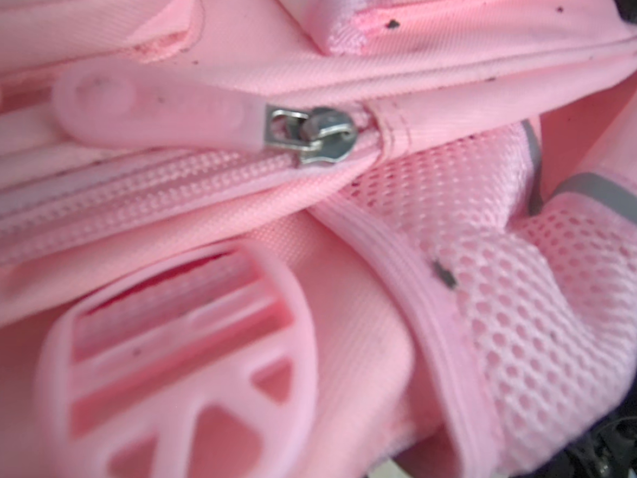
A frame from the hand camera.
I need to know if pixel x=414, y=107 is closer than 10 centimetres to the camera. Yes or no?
Yes.

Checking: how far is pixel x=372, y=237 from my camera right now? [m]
0.068 metres.

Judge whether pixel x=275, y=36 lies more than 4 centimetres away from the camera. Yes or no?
Yes.

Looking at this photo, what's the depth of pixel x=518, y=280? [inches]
2.8 inches.

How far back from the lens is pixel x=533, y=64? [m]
0.095 metres.

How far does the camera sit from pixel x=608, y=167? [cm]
10.0 centimetres.

